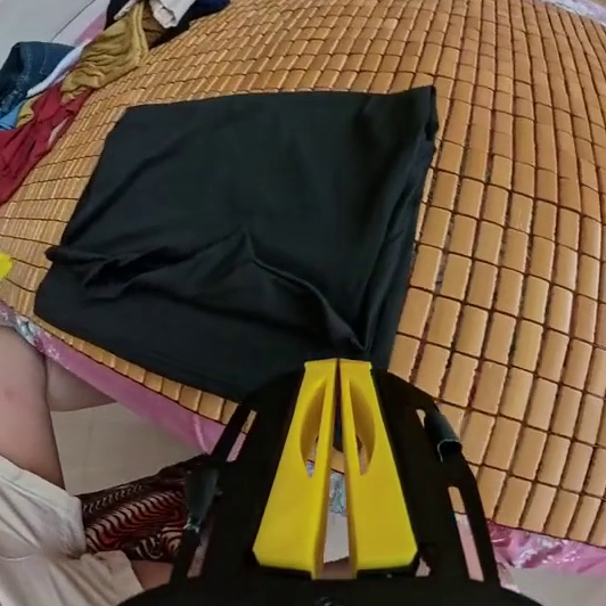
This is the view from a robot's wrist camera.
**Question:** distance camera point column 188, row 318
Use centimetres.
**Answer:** Roughly 25.0 centimetres from the viewpoint.

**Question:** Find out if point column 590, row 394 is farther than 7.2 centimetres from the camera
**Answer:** yes

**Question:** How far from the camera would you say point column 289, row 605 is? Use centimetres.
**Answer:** Maybe 3.7 centimetres.

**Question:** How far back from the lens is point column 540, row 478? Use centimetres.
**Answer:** It's roughly 14.8 centimetres from the lens.

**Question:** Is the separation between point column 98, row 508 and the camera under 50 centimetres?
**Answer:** yes

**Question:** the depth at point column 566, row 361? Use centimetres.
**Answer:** It's 16.7 centimetres away.

